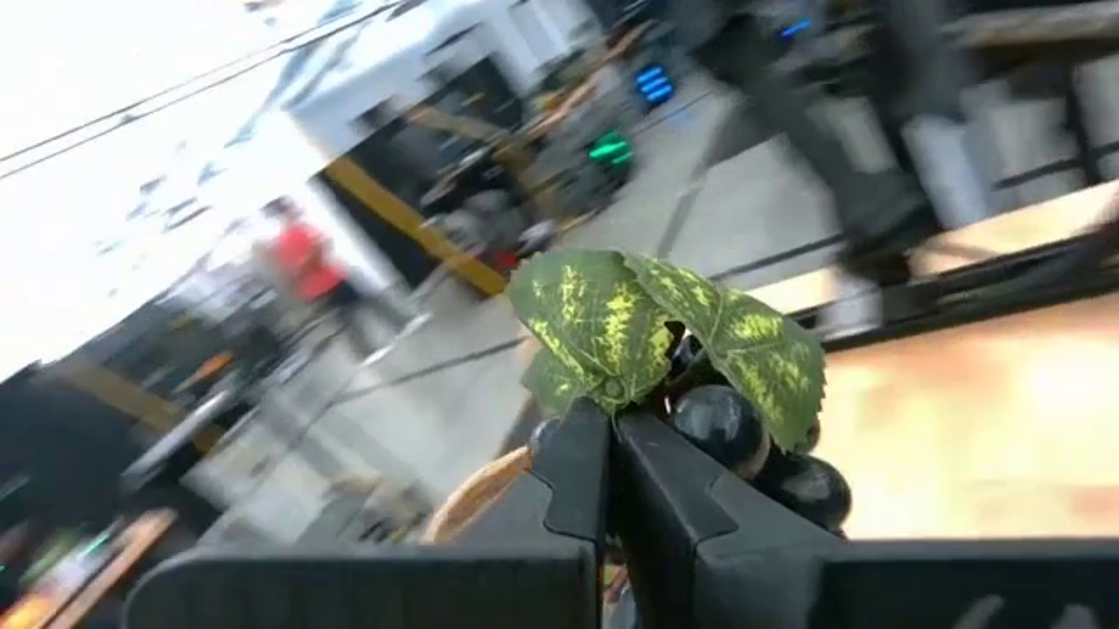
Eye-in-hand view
(1) What gripper opening do I need for the green leaf at column 584, row 308? Report lengths in centimetres. Just the number.
Solution: 2
(2) Can you tell how far the green leaf at column 584, row 308 is from the camera? Report lengths in centimetres. Just the number.
Solution: 10
